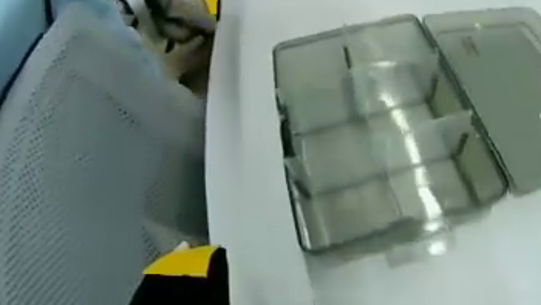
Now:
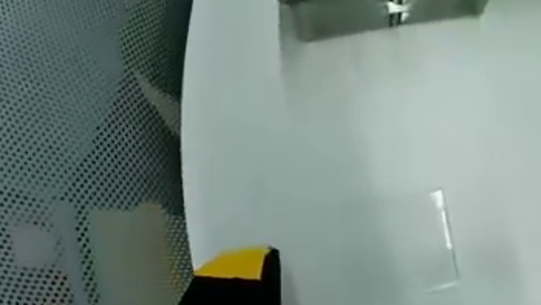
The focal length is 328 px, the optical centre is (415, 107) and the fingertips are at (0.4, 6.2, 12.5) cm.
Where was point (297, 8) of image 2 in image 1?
[320, 256]
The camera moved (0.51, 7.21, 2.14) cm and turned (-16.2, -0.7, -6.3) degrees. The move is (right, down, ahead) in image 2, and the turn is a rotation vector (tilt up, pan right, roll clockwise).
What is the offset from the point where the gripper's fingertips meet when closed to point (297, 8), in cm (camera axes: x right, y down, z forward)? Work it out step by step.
Match in image 1: (320, 256)
Lens distortion: too large to triangulate
Depth ≈ 14.4 cm
Right of the camera ≈ -5.6 cm
Down from the camera ≈ -4.7 cm
Offset = (right, down, depth) - fingertips = (-5.6, -4.7, 14.4) - (0.4, 6.2, 12.5) = (-6.0, -10.9, 1.9) cm
Would the fingertips close on that exact spot? no
